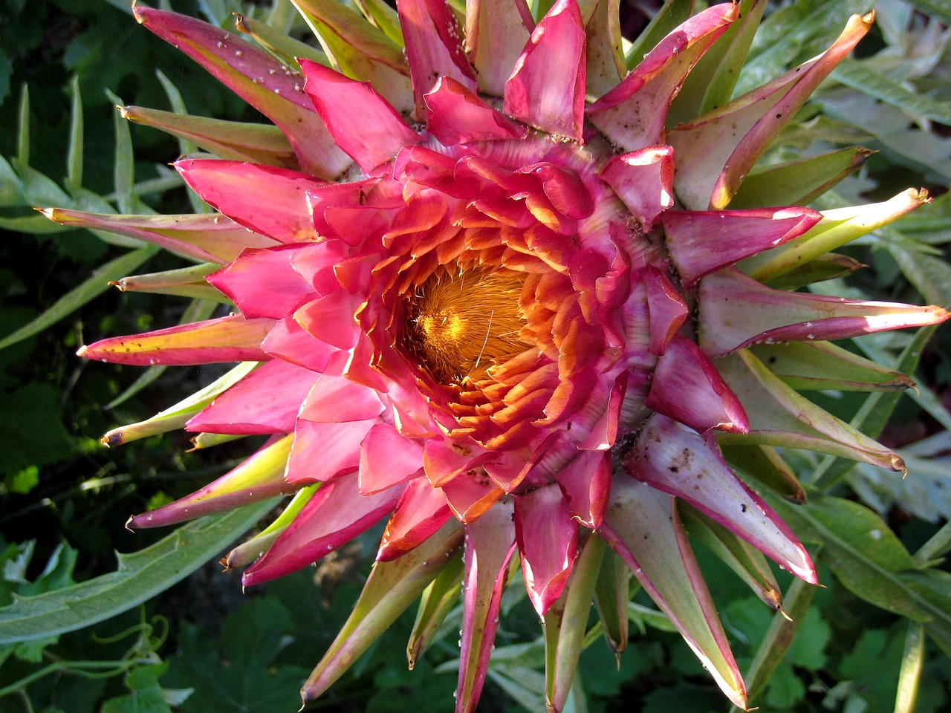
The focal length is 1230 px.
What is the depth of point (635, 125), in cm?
18.1
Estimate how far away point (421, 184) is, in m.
0.180
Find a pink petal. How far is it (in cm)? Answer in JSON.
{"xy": [172, 231], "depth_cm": 19.5}
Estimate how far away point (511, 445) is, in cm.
18.5
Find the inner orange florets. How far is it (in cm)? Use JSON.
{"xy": [466, 323], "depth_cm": 18.9}
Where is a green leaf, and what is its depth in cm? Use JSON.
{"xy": [75, 140], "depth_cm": 24.9}
